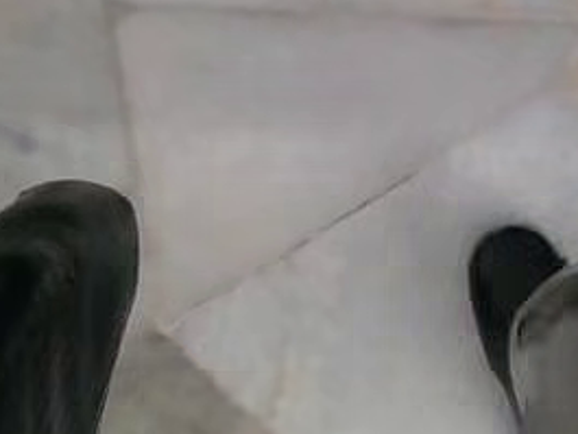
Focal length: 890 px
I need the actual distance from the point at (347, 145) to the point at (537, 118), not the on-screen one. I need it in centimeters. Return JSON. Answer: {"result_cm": 13.6}
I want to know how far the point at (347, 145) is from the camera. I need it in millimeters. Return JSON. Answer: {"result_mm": 634}
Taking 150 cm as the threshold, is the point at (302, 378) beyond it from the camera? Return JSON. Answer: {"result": false}
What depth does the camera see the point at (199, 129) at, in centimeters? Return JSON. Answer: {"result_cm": 65.0}
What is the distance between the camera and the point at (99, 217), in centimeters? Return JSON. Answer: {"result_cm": 9.3}
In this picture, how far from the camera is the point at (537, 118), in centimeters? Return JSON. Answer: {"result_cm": 61.3}
